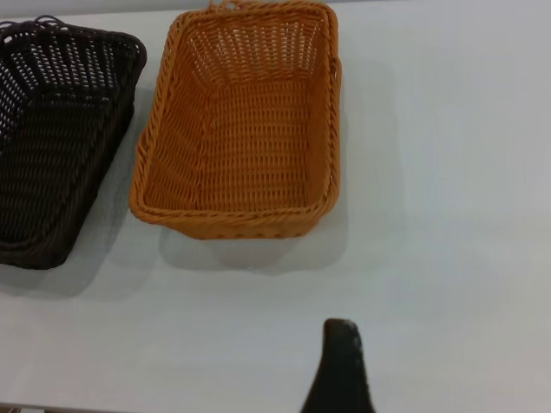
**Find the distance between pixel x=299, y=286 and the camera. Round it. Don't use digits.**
Fifty centimetres.

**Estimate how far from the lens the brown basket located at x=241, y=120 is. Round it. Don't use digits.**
Sixty-two centimetres.

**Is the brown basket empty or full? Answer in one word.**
Empty

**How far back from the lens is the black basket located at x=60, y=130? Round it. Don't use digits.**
Sixty-four centimetres.

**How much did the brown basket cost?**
I can't tell from the photo.

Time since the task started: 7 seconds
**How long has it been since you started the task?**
7 seconds

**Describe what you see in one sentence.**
A brown woven basket and a black one sit on a pale tabletop, with a dark gripper part at the bottom edge of the view.

